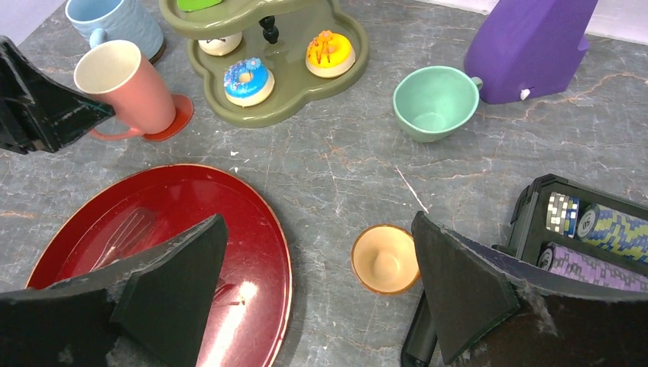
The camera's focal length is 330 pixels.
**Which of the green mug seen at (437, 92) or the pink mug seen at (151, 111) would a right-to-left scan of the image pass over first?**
The green mug.

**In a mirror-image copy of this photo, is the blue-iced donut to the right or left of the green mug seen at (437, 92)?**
Right.

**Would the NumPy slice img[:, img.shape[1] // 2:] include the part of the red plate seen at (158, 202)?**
No.

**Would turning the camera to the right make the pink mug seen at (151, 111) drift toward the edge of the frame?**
Yes.

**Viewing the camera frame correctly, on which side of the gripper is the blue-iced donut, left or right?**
Left.

